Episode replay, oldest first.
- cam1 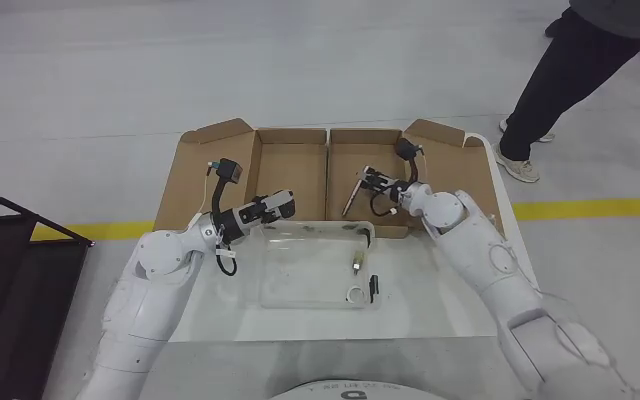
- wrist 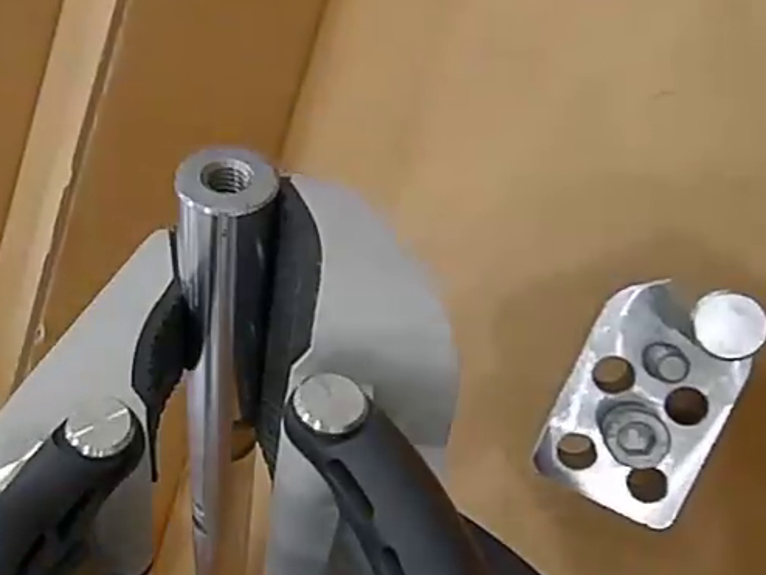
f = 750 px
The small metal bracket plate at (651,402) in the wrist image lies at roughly 12.8 cm from the camera.
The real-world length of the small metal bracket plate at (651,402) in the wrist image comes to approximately 4.2 cm.
